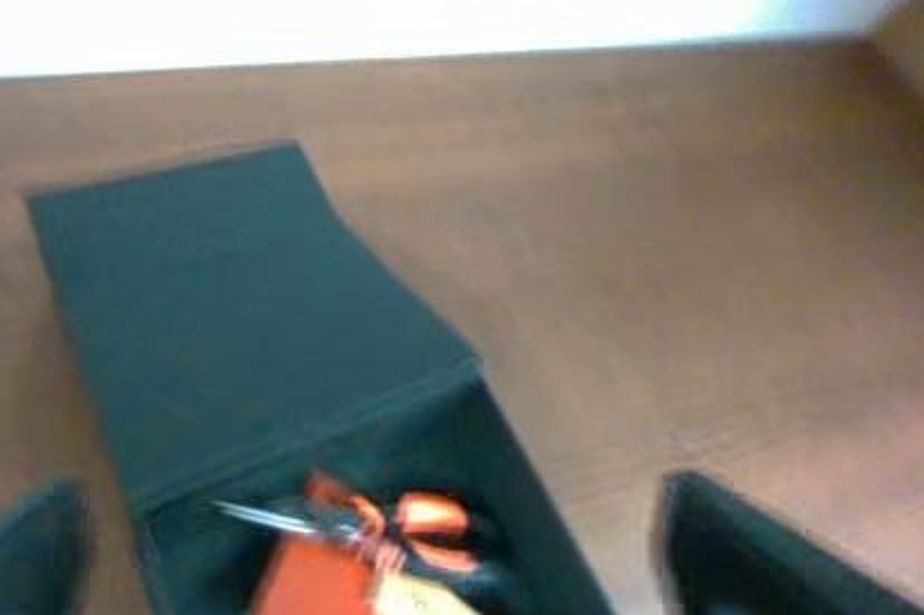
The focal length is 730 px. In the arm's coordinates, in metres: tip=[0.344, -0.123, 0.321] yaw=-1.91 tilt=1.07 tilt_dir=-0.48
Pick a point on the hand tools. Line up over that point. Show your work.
Hand tools: at (341, 557)
Where the gripper would land: below the image
Error right in the image ≈ 0.061 m
Error up in the image ≈ 0.060 m
Image right, in the arm's axes = (cos(yaw), sin(yaw)) = (cos(-1.91), sin(-1.91)) = (-0.333, -0.943)
Image up, in the arm's axes = (-sin(yaw), cos(yaw)) = (0.943, -0.333)
Move = error right × image right + error up × image up = 0.061 × (-0.333, -0.943) + 0.060 × (0.943, -0.333) = (0.036, -0.078) m
Goal = tip + move = (0.344, -0.123) + (0.036, -0.078) = (0.380, -0.201) m
Distance to move = √(0.036² + (-0.078)²) = 0.086 m
Lined up before the move (within 0.02 m)? 0.086 ≥ 0.02, so no
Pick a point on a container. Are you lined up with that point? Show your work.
Container: at (229, 300)
Where the gripper would land: below the image
Error right in the image ≈ -0.016 m
Error up in the image ≈ 0.210 m
Image right, in the arm's axes = (cos(yaw), sin(yaw)) = (cos(-1.91), sin(-1.91)) = (-0.333, -0.943)
Image up, in the arm's axes = (-sin(yaw), cos(yaw)) = (0.943, -0.333)
Move = error right × image right + error up × image up = -0.016 × (-0.333, -0.943) + 0.210 × (0.943, -0.333) = (0.203, -0.055) m
Goal = tip + move = (0.344, -0.123) + (0.203, -0.055) = (0.547, -0.178) m
Distance to move = √(0.203² + (-0.055)²) = 0.210 m
Lined up (within 0.02 m)? 0.210 ≥ 0.02, so no
